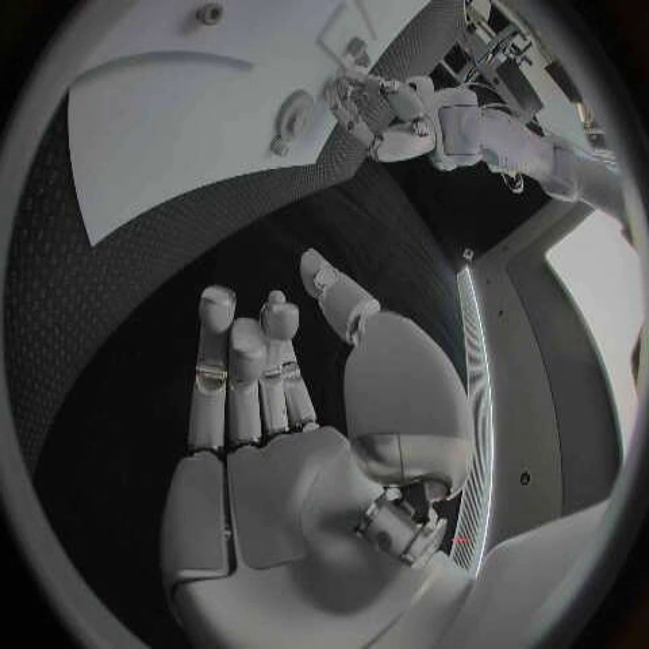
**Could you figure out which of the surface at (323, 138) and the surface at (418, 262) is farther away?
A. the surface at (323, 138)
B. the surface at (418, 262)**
B

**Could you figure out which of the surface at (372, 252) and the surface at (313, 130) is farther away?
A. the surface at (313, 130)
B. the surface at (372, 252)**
B

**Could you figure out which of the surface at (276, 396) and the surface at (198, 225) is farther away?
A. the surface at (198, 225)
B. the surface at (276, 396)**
A

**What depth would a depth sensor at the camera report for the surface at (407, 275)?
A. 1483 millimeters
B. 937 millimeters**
A

